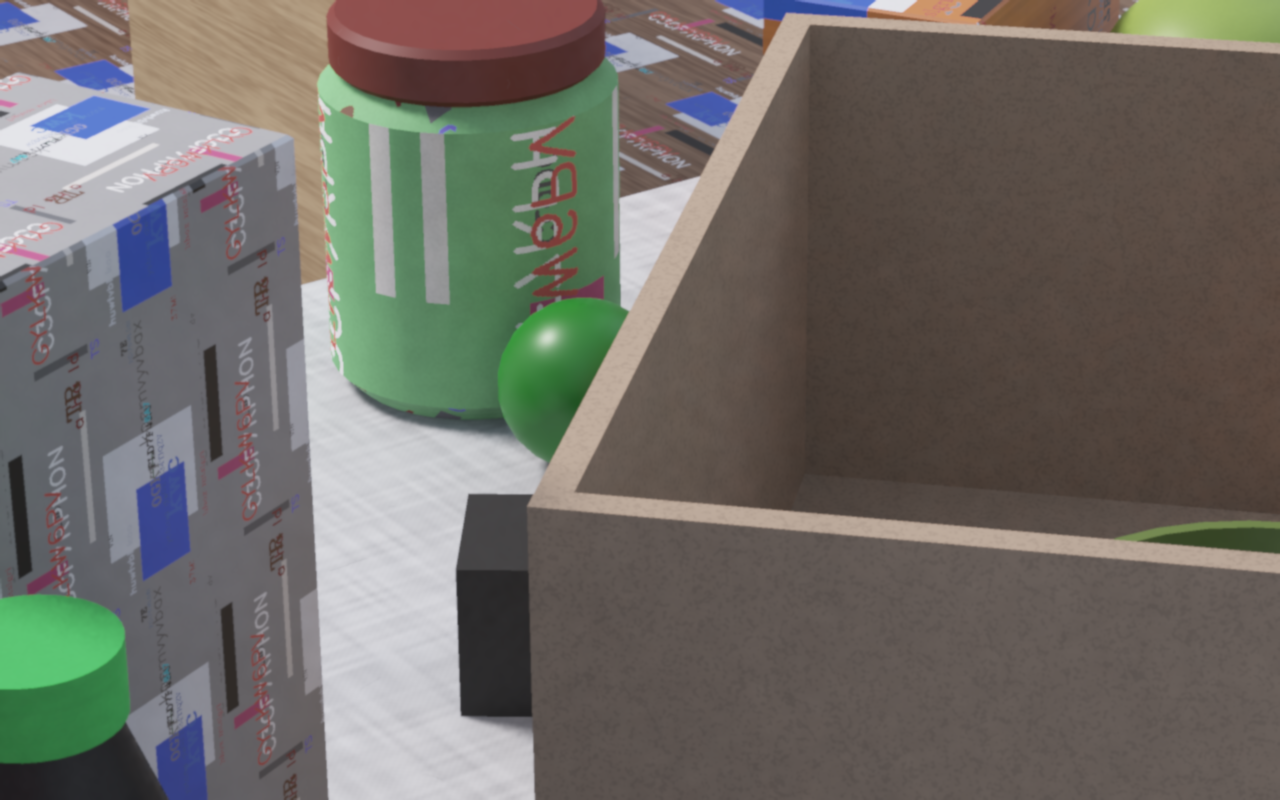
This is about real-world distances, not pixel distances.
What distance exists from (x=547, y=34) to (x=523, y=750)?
0.202m

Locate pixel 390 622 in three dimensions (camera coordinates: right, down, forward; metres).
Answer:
(-0.057, 0.051, 0.843)

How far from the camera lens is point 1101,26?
3.503ft

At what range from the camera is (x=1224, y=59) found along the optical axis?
2.742 ft

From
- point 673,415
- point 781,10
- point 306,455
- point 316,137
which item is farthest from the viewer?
point 316,137

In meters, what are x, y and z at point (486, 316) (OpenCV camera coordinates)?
(-0.039, -0.021, 0.921)

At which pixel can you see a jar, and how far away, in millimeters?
[462, 187], 906 millimeters

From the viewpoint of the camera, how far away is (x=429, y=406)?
933mm

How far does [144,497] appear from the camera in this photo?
0.626 metres

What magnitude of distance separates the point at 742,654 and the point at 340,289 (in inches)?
12.89

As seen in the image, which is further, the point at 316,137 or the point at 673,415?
the point at 316,137

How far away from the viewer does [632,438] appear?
2.241 feet

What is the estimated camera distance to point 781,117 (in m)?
0.823

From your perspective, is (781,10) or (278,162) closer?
(278,162)

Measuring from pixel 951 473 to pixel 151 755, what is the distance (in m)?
0.302

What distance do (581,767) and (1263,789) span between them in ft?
0.393

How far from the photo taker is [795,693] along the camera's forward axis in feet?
2.084

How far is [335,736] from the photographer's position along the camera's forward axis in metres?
0.796
